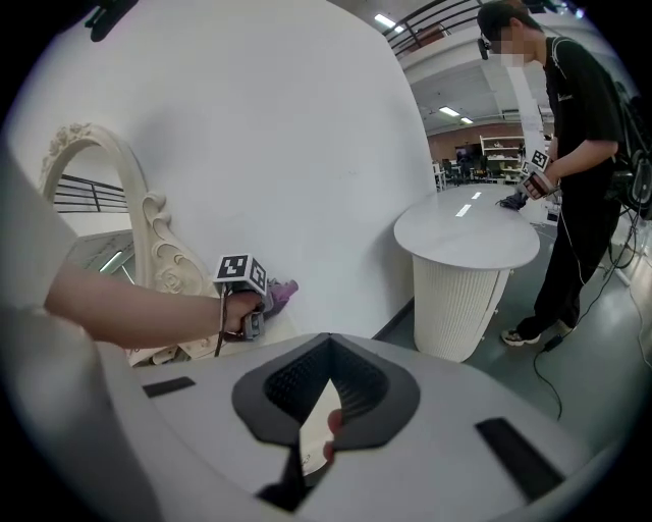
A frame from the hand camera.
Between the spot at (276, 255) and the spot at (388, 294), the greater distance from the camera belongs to the spot at (388, 294).
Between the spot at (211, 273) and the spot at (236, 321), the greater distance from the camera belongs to the spot at (211, 273).
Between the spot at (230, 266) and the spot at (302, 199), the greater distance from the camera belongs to the spot at (302, 199).
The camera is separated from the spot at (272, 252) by 0.473 m.
